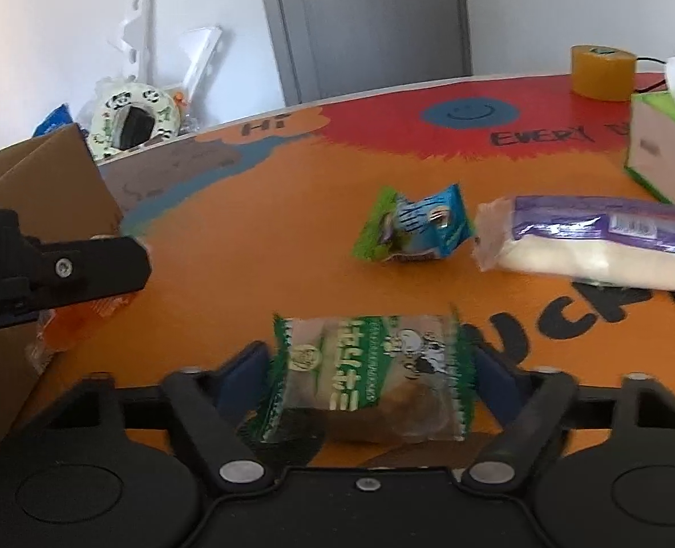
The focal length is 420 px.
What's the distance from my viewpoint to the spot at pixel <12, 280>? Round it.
Maybe 3in.
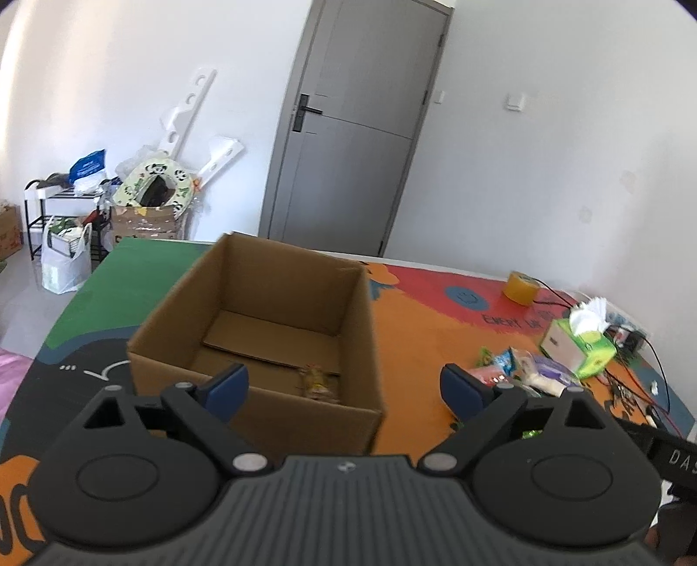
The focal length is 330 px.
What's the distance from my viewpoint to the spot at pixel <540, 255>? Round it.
Maybe 41in.
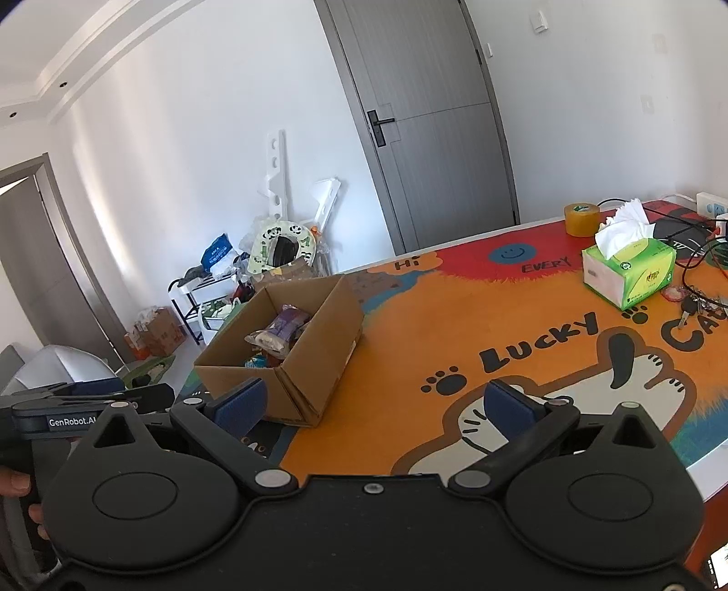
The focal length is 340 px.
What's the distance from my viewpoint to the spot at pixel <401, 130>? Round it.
Maybe 74in.
